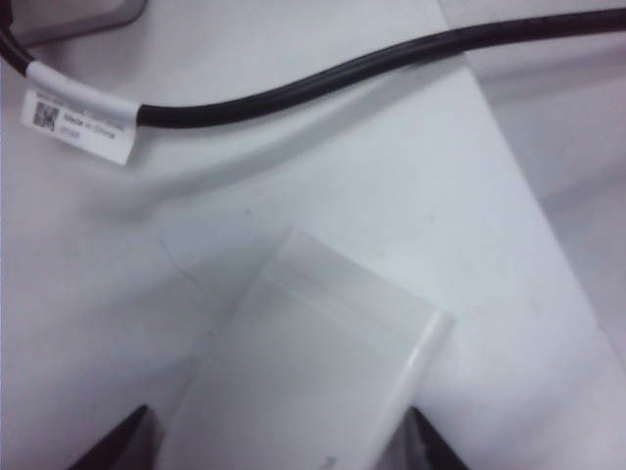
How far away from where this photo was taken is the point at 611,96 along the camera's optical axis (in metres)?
0.17

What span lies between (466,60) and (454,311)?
74 mm

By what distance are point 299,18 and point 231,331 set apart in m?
0.10

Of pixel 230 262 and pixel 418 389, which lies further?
pixel 230 262

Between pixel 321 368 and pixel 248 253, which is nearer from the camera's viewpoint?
pixel 321 368

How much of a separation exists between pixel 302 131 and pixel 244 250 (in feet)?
0.14

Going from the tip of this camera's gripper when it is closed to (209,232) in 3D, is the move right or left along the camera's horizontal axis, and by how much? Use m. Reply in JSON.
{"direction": "left", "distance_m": 0.026}

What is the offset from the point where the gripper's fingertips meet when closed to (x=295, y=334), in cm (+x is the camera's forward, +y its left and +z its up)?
(2.6, -0.2, 1.1)

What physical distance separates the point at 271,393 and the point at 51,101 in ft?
0.35

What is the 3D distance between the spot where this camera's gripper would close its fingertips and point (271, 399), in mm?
22

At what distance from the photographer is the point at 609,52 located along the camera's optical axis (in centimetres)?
17.2

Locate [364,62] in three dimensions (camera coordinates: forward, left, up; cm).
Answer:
(12.8, -1.2, 5.0)

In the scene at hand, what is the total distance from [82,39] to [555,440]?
0.20m

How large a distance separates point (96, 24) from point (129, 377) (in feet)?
0.41

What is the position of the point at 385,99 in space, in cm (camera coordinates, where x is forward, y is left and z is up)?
(13.5, -2.0, 4.2)

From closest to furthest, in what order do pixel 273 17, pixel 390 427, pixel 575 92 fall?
pixel 390 427 → pixel 273 17 → pixel 575 92

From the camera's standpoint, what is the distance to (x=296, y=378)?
11.6 centimetres

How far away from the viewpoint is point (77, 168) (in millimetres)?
160

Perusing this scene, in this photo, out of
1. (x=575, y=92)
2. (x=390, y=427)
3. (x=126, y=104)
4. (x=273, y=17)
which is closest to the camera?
(x=390, y=427)

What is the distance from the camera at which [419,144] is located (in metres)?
0.13

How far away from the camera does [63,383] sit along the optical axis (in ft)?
0.47

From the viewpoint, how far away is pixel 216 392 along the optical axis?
0.397ft

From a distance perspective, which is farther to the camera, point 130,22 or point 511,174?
point 130,22

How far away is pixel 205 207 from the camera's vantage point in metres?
0.14

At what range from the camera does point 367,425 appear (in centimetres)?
10.8

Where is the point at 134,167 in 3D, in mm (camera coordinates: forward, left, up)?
(153, 64, 23)
